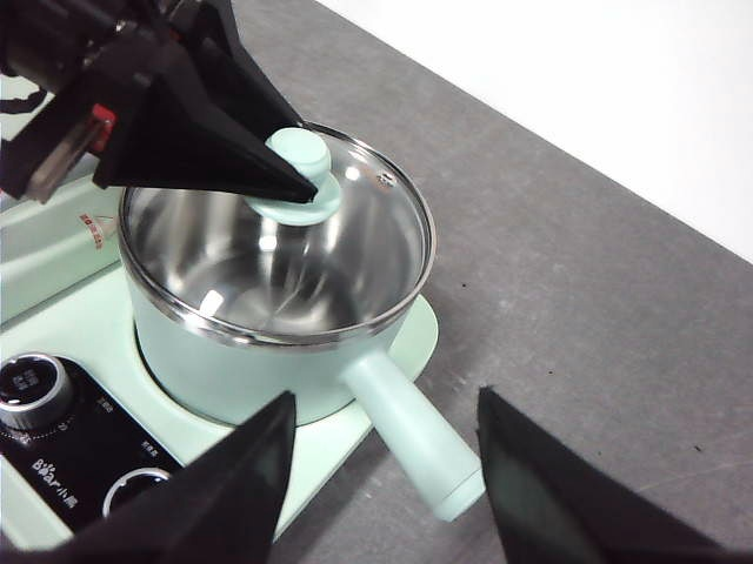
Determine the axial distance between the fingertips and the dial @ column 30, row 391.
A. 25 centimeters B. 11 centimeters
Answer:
B.
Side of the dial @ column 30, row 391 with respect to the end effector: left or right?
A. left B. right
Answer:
A.
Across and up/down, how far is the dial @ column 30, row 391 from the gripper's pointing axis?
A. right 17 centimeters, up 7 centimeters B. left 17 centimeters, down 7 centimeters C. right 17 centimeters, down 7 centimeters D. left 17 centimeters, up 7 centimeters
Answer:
B.
